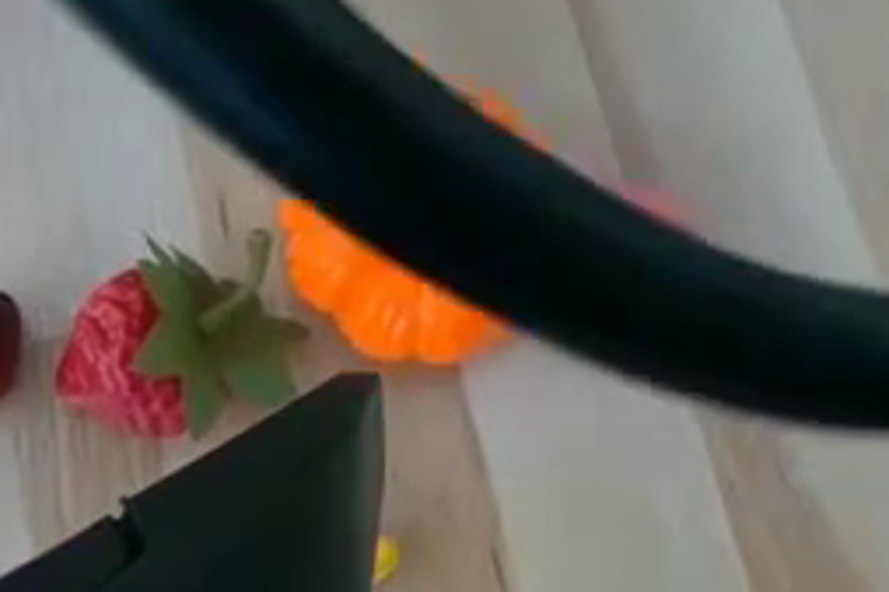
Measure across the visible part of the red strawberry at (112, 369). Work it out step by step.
Physical size ≈ 2.6 cm
Opposite edges: (91, 296), (132, 433)
Size in the image = √((132 − 91)² + (433 − 296)²) = 143 px
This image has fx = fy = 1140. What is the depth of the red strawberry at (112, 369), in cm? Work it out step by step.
Depth = focal length × physical size ÷ size in the image = 1140 × 2.6 ÷ 143 = 20.7 cm
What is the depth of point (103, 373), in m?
0.200
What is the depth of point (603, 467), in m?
0.227
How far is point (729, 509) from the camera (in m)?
0.228
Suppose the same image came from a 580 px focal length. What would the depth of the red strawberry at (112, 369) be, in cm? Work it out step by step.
Depth = focal length × physical size ÷ size in the image = 580 × 2.6 ÷ 143 = 10.5 cm
